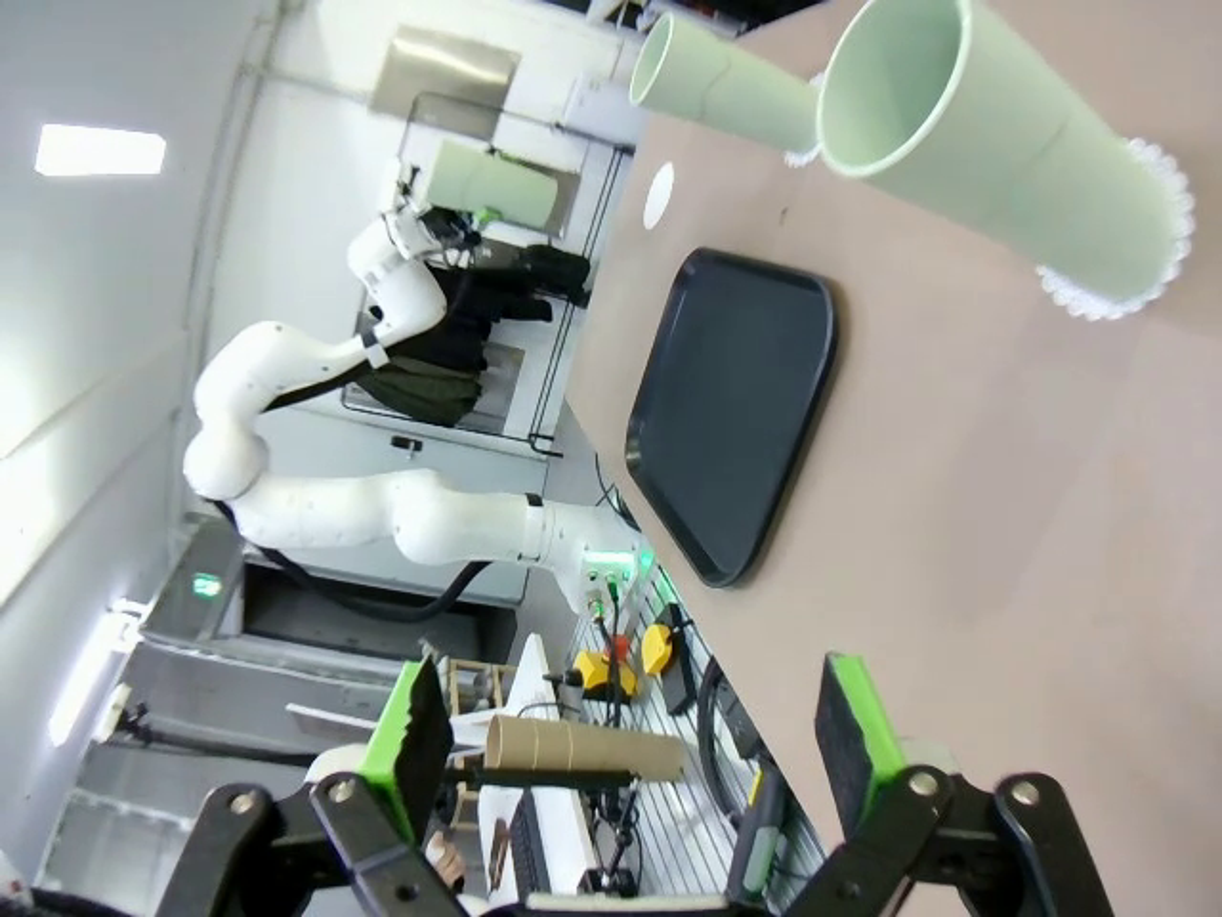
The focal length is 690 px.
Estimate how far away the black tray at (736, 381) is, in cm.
61.3
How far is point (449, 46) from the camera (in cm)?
356.5
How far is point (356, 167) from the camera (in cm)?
370.2
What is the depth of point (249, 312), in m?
3.833
